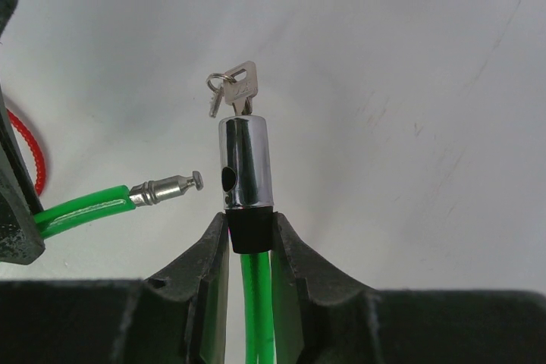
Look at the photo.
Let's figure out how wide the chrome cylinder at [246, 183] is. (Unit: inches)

around 0.8 inches

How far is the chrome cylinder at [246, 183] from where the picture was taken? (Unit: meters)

around 0.137 meters

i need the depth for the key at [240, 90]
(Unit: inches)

around 6.3 inches

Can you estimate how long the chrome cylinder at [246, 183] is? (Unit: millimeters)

around 39 millimeters

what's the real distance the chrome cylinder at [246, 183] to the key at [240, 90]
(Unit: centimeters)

around 5.1 centimeters

